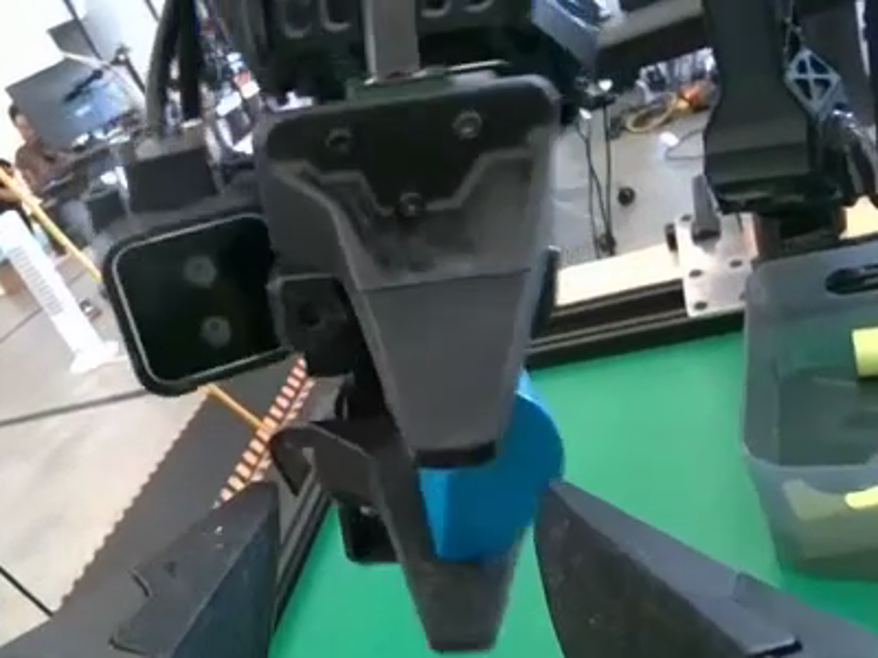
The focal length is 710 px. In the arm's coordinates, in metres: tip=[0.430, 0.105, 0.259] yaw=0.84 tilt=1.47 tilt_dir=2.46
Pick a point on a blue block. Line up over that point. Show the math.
Blue block: pixel (497, 488)
Where the gripper would land: (474, 653)
Error right in the image ≈ 0.013 m
Error up in the image ≈ 0.018 m
Image right, in the arm's axes = (cos(yaw), sin(yaw)) = (cos(0.84), sin(0.84)) = (0.667, 0.745)
Image up, in the arm's axes = (-sin(yaw), cos(yaw)) = (-0.745, 0.667)
Move = error right × image right + error up × image up = 0.013 × (0.667, 0.745) + 0.018 × (-0.745, 0.667) = (-0.005, 0.022) m
Goal = tip + move = (0.430, 0.105) + (-0.005, 0.022) = (0.425, 0.127) m
Length of the move = √((-0.005)² + 0.022²) = 0.023 m
Already lined up (within 0.02 m)? 0.023 ≥ 0.02, so no
